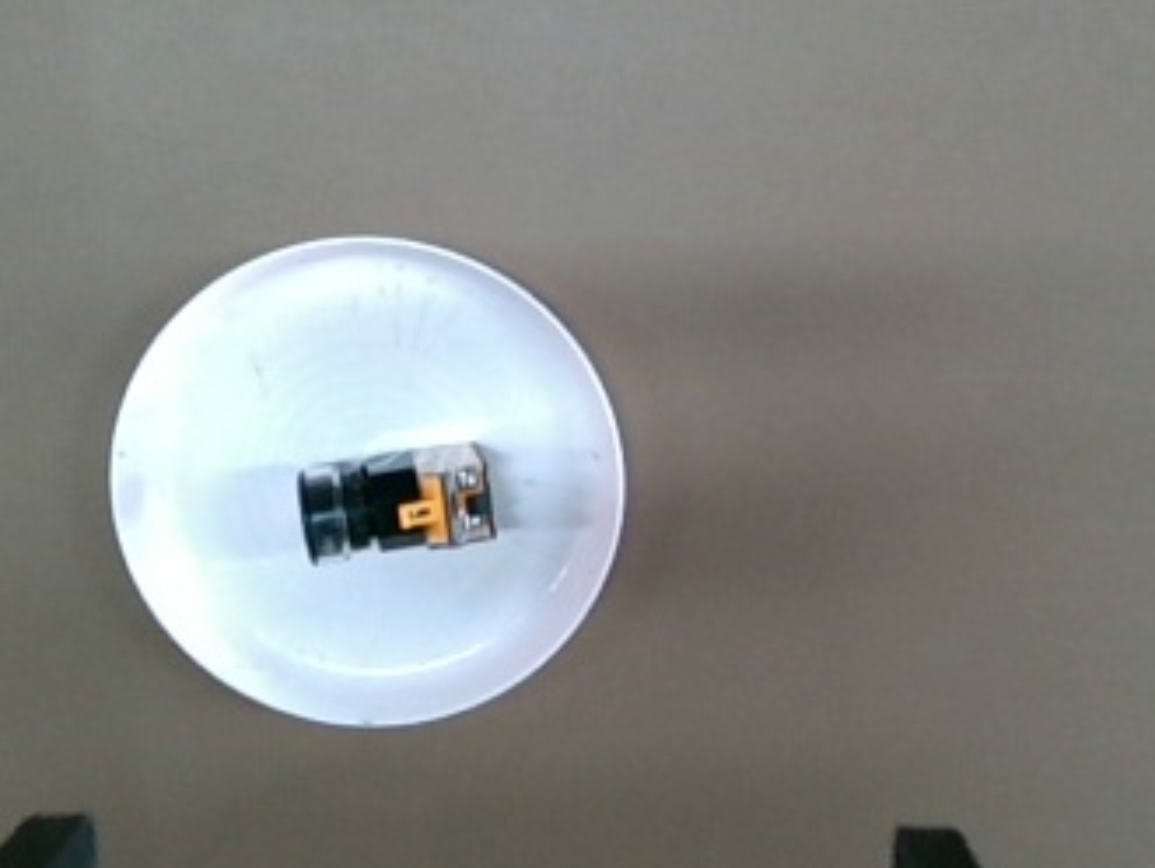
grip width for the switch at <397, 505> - 3.4 centimetres.
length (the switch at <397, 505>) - 6.5 centimetres.
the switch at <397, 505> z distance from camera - 47.4 centimetres.
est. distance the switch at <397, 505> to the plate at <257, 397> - 7.1 centimetres.
